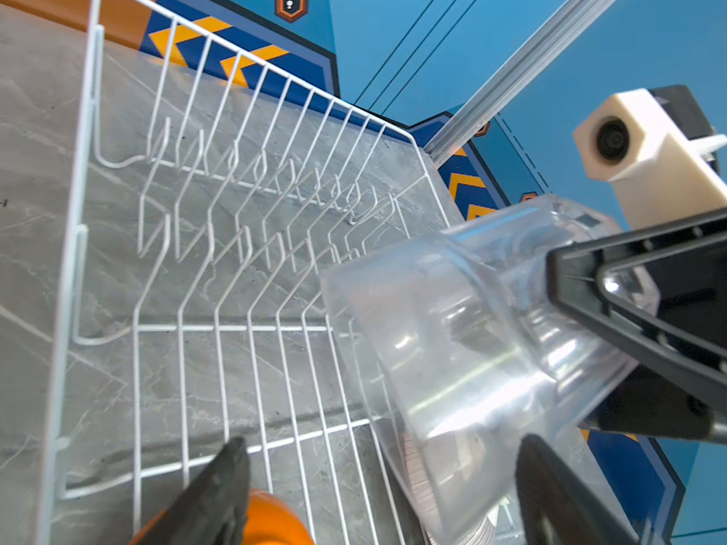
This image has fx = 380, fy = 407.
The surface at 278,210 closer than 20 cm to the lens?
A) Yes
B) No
B

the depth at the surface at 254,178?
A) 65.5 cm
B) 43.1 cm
B

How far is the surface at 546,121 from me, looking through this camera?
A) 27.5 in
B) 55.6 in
A

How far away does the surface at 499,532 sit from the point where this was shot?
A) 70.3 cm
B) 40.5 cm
B

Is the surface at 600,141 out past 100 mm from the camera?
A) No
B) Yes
B

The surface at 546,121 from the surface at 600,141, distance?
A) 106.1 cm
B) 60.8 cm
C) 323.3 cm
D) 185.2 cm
B

